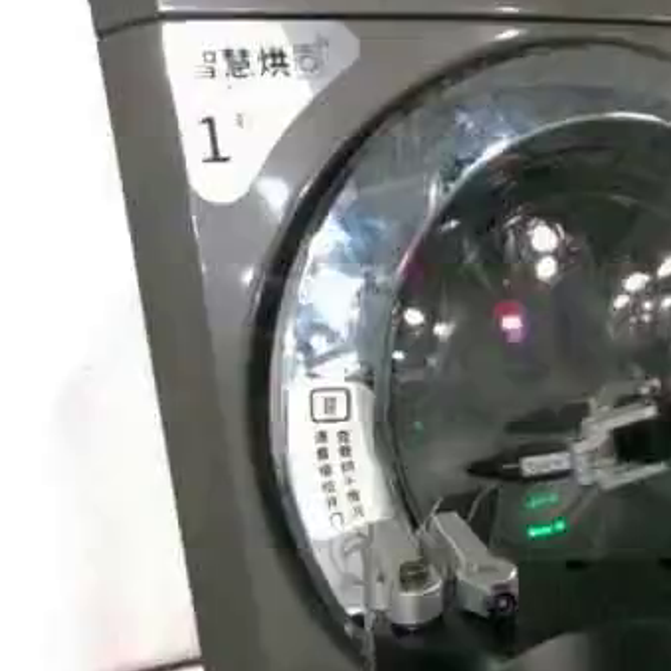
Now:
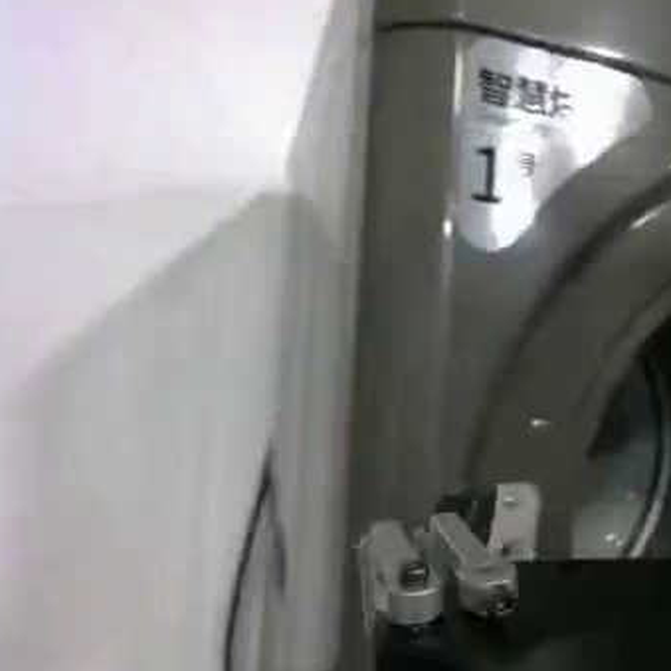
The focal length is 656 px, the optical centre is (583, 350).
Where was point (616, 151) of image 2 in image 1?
[331, 90]
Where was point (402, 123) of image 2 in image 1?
[135, 114]
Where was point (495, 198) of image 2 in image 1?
[224, 158]
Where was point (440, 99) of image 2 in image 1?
[158, 88]
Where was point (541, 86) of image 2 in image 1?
[245, 52]
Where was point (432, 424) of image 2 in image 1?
[214, 352]
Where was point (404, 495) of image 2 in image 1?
[206, 411]
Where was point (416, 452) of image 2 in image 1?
[207, 376]
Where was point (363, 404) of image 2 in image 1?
[161, 347]
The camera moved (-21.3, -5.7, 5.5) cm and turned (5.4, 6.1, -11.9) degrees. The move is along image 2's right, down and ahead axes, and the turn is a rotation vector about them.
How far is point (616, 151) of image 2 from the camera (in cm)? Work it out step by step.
In image 1: (331, 90)
Lens distortion: small
Corrected for the turn = (331, 90) rotated by (-5.4, -6.1, 11.9) degrees = (313, 96)
Parallax in x = 313 - 616 = -303 px
Pixels from centre = 313 - 583 = -270 px
Depth = (focal length * move right - pixels from centre * move ahead) / parallax = (656 * (-21.3) - (-270) * 5.5) / (-303) = (-13972.8 - (-1485)) / (-303) = -12487.8 / (-303) = 41.2 cm
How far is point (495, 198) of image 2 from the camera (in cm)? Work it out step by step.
In image 1: (224, 158)
Lens distortion: small
Corrected for the turn = (224, 158) rotated by (-5.4, -6.1, 11.9) degrees = (184, 134)
Parallax in x = 184 - 495 = -311 px
Pixels from centre = 184 - 583 = -399 px
Depth = (focal length * move right - pixels from centre * move ahead) / parallax = (656 * (-21.3) - (-399) * 5.5) / (-311) = (-13972.8 - (-2194.5)) / (-311) = -11778.3 / (-311) = 37.9 cm
